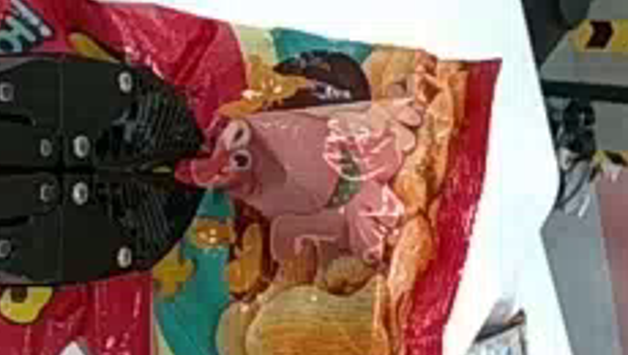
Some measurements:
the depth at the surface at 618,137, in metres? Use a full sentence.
In camera coordinates, the surface at 618,137 has a depth of 2.50 m.
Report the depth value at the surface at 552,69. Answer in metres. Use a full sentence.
Relative to the camera, the surface at 552,69 sits at a depth of 2.27 m.
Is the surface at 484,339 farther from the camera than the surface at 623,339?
no
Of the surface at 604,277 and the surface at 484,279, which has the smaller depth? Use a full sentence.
Measured from the camera, the closer of the surface at 604,277 and the surface at 484,279 is the surface at 484,279.
